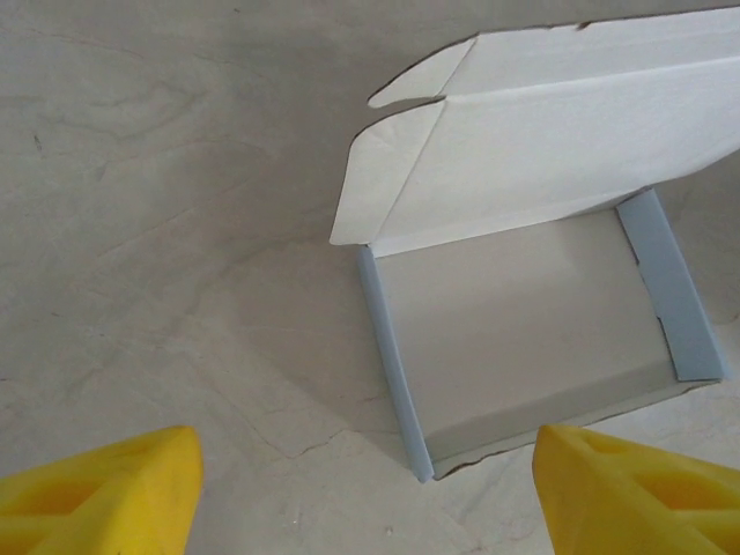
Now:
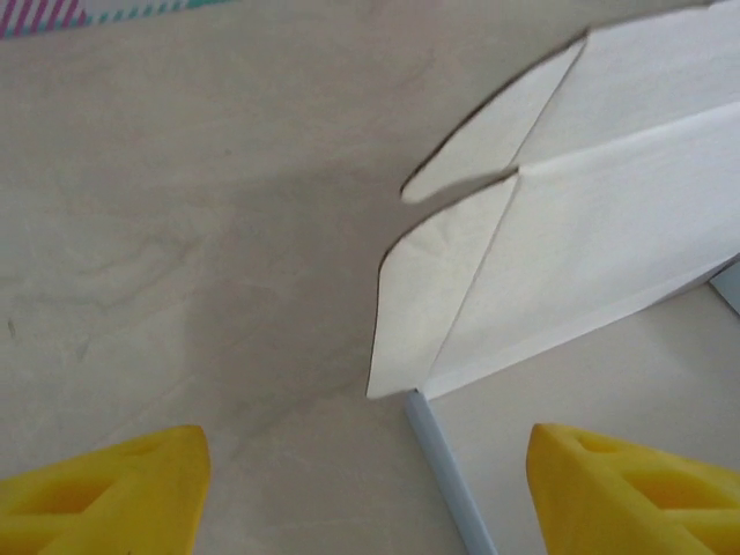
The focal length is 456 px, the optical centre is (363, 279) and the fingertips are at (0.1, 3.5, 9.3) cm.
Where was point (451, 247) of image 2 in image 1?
[398, 139]
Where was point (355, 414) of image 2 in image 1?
[318, 258]
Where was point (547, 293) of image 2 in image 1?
[468, 191]
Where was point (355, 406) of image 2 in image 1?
[319, 252]
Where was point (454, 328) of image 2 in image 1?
[396, 203]
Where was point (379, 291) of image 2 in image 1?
[348, 163]
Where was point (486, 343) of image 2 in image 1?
[422, 220]
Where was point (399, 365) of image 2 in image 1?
[354, 223]
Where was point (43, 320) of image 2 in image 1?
[65, 140]
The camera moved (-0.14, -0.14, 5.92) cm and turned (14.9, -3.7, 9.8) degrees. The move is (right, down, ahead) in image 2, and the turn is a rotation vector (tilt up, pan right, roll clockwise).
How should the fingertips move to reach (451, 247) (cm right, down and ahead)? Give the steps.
Match in image 1: (398, 139)
Lens distortion: small
With the camera's turn undone = (398, 139) rotated by (-14.9, 3.7, -9.8) degrees = (412, 255)
Parallax in x = 412 - 451 = -39 px
Pixels from centre = 412 - 363 = 49 px
Depth = (focal length * move right - pixels from centre * move ahead) / parallax = (456 * (-0.14) - 49 * 5.92) / (-39) = (-63.84 - 290.08) / (-39) = -353.92 / (-39) = 9.1 cm
Right of the camera = (x - centre x) * depth / focal length = (451 - 363) * 9.1 / 456 = 1.8 cm
Down from the camera = (y - centre y) * depth / focal length = (247 - 279) * 9.1 / 456 = -0.6 cm
Offset = (right, down, depth) - fingertips = (1.8, -0.6, 9.1) - (0.1, 3.5, 9.3) = (1.7, -4.1, -0.2) cm
If I closed now, would that point be between the fingertips? no
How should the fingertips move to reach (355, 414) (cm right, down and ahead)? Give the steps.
Match in image 1: (318, 258)
Lens distortion: small
With the camera's turn undone = (318, 258) rotated by (-14.9, 3.7, -9.8) degrees = (354, 383)
Parallax in y = 383 - 414 = -31 px
Pixels from centre = 383 - 279 = 104 px
Depth = (focal length * move down - pixels from centre * move ahead) / parallax = (456 * (-0.14) - 104 * 5.92) / (-31) = (-63.84 - 615.68) / (-31) = -679.52 / (-31) = 21.9 cm
Right of the camera = (x - centre x) * depth / focal length = (355 - 363) * 21.9 / 456 = -0.4 cm
Down from the camera = (y - centre y) * depth / focal length = (414 - 279) * 21.9 / 456 = 6.5 cm
Offset = (right, down, depth) - fingertips = (-0.4, 6.5, 21.9) - (0.1, 3.5, 9.3) = (-0.5, 3.0, 12.6) cm
If I closed now, would that point be between the fingertips? no
